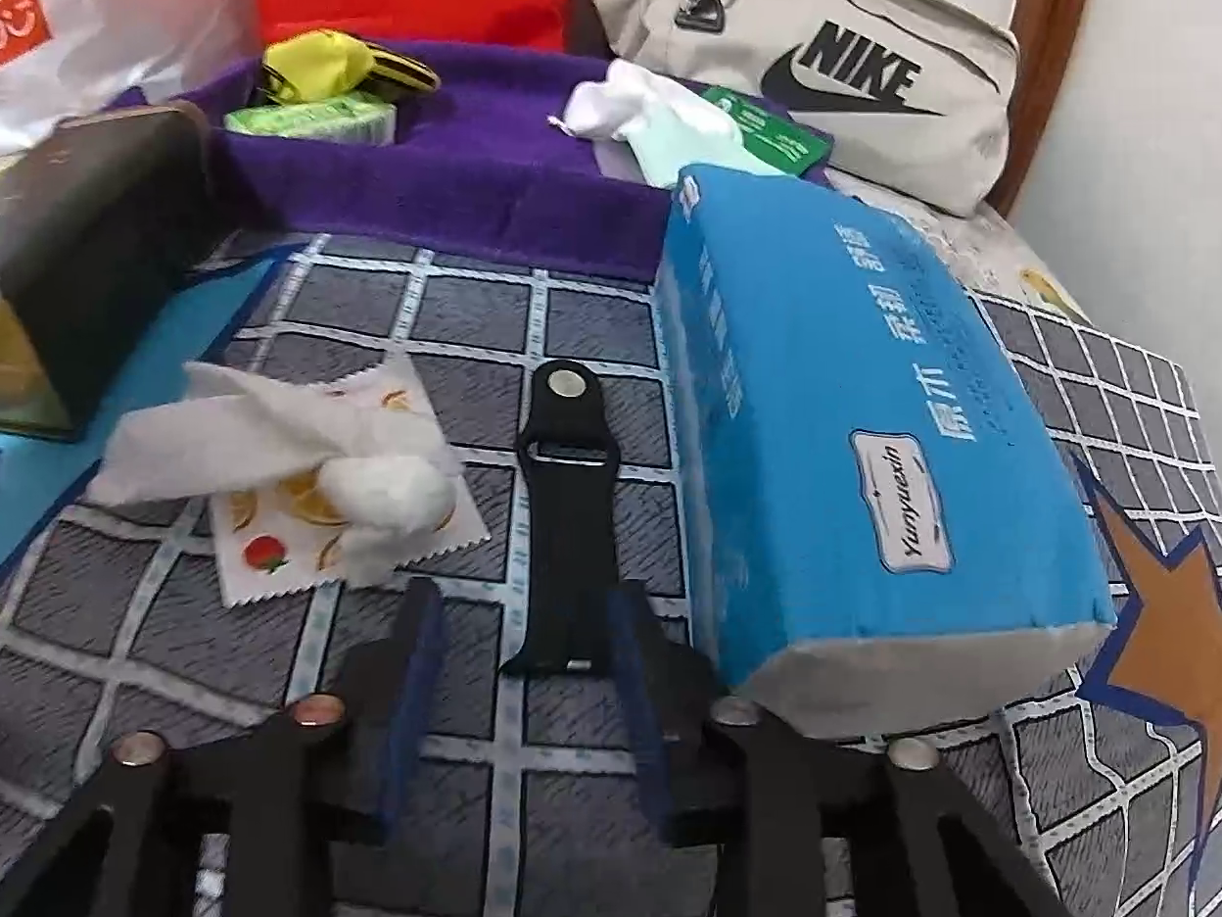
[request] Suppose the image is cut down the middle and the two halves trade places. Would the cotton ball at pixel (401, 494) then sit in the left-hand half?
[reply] no
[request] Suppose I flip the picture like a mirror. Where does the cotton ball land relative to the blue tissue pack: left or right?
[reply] right
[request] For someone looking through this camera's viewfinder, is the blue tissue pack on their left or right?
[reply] right
